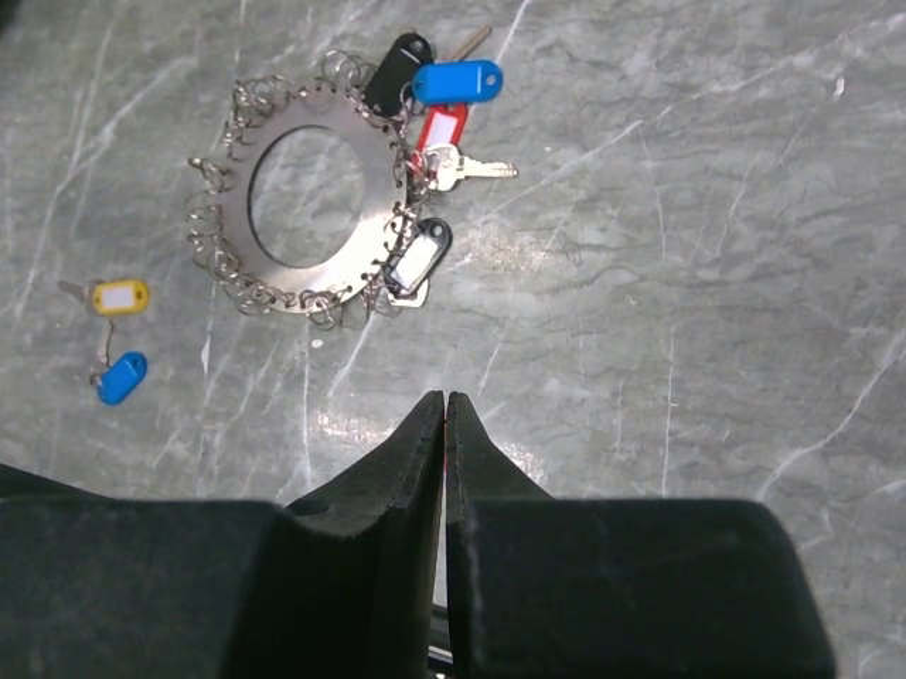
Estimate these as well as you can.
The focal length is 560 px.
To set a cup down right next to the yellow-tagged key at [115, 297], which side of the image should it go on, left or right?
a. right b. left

b

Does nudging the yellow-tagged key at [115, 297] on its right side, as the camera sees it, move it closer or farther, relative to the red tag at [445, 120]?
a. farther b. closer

a

